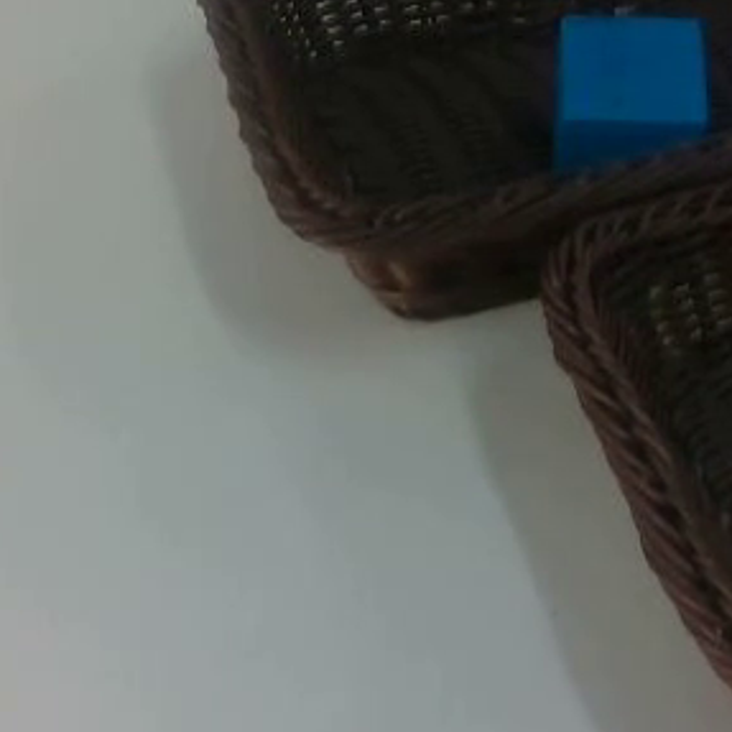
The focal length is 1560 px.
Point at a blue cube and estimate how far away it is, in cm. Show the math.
Position in the image: (633, 80)
Edges: (557, 93), (707, 93)
Apparent size = 707 - 557 = 150 px
Physical size: about 5.0 cm
Depth = focal length * physical size / apparent size = 1560 * 5.0 / 150 = 52.0 cm
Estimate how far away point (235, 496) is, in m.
0.506
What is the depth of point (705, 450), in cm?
49.2
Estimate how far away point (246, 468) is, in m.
0.513
